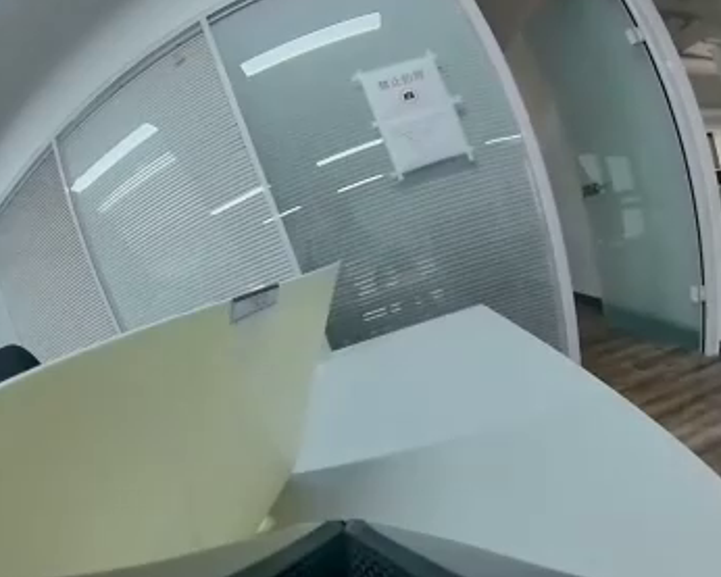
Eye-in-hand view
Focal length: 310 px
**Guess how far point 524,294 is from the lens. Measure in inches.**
46.9

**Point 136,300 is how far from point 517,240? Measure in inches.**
65.9

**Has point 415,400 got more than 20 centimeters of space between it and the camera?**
yes

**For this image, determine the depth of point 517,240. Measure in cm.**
116.9

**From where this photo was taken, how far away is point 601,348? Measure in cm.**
163.1

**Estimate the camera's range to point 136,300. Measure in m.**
1.339

